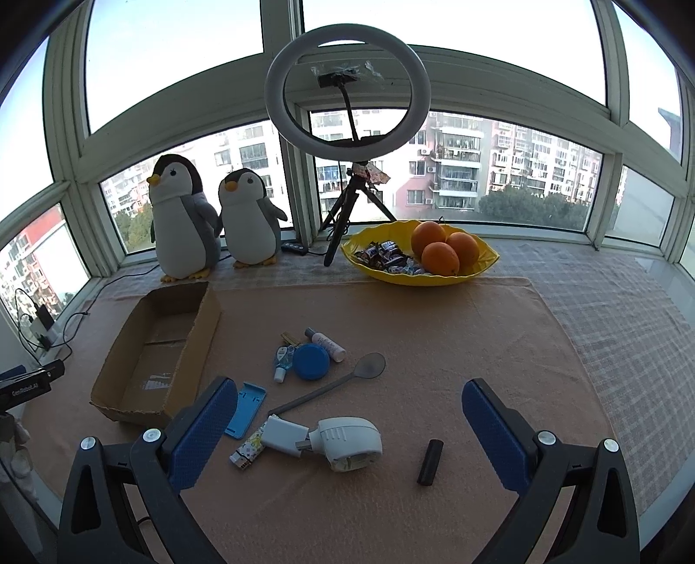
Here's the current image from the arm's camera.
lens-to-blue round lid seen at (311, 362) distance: 13 inches
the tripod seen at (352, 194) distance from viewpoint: 19 inches
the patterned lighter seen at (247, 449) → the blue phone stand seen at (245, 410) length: 2 inches
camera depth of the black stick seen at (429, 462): 9 inches
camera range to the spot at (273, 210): 21 inches
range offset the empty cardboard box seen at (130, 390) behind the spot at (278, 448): 3 inches
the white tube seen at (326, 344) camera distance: 14 inches
